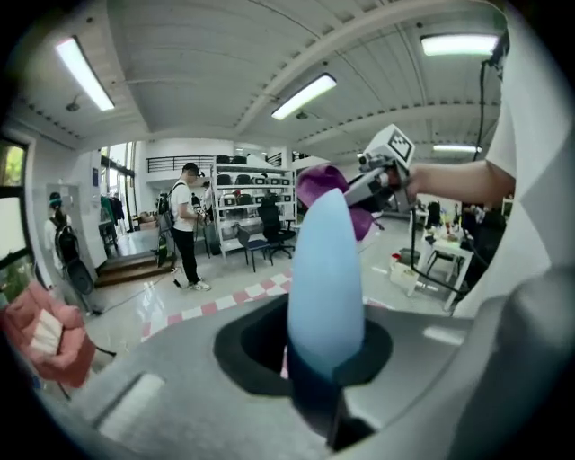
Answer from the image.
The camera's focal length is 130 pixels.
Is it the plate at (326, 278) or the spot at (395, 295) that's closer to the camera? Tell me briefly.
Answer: The plate at (326, 278).
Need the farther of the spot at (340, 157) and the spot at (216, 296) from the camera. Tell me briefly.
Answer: the spot at (340, 157)
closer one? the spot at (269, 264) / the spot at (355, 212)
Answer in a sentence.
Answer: I'd say the spot at (355, 212).
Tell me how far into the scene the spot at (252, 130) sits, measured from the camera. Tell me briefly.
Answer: Depth: 2.80 m.
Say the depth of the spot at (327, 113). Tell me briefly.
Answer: Close to 2.24 m.
